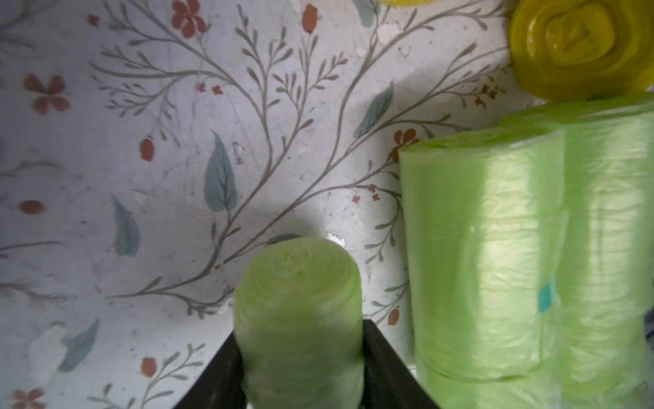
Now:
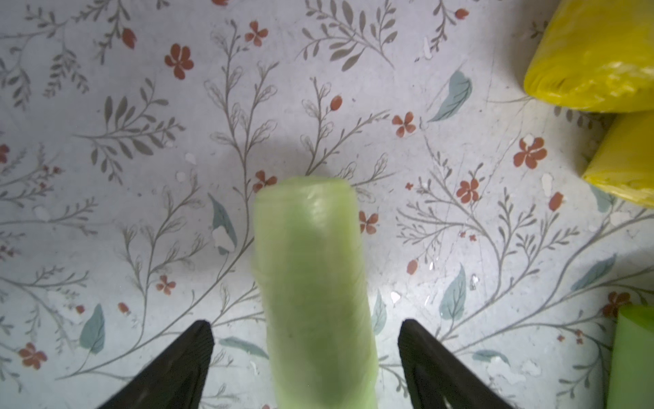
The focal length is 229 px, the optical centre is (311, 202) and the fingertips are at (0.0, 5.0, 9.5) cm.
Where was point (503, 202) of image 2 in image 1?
[242, 28]
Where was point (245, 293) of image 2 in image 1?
out of view
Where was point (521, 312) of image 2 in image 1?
[306, 179]
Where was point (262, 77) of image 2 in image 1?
out of view
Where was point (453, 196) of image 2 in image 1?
[168, 28]
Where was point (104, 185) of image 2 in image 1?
out of view
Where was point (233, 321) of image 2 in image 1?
out of view
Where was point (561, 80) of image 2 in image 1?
out of view
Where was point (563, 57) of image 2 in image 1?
out of view
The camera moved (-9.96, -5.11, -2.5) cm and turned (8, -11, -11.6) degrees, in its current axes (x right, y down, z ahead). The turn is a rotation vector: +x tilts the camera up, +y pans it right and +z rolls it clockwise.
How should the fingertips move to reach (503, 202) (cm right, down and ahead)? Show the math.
In image 1: (242, 28)
Lens distortion: small
With the camera's turn undone = (242, 28) rotated by (-8, 11, 11.6) degrees = (321, 72)
Parallax in x = 321 - 503 = -182 px
Pixels from centre = 321 - 311 = 10 px
Depth = (focal length × move right - pixels from centre × move ahead) / parallax = (229 × (-9.96) - 10 × (-2.5)) / (-182) = (-2280.84 - (-25)) / (-182) = -2255.84 / (-182) = 12.4 cm
Right of the camera = (x - centre x) × depth / focal length = (503 - 311) × 12.4 / 229 = 10.4 cm
Down from the camera = (y - centre y) × depth / focal length = (202 - 202) × 12.4 / 229 = 0.0 cm
Offset = (right, down, depth) - fingertips = (10.4, 0.0, 12.4) - (0.0, 5.0, 9.5) = (10.4, -5.0, 2.9) cm
If I closed now, would that point be between the fingertips? no
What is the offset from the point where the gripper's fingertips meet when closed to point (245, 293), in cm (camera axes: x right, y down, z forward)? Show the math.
In image 1: out of view, so can't triangulate
Depth by eye ≈ 13.8 cm
Right of the camera ≈ -3.9 cm
Down from the camera ≈ 5.1 cm
Offset = (right, down, depth) - fingertips = (-3.9, 5.1, 13.8) - (0.0, 5.0, 9.5) = (-3.9, 0.1, 4.3) cm
If I closed now, would that point be between the fingertips? no
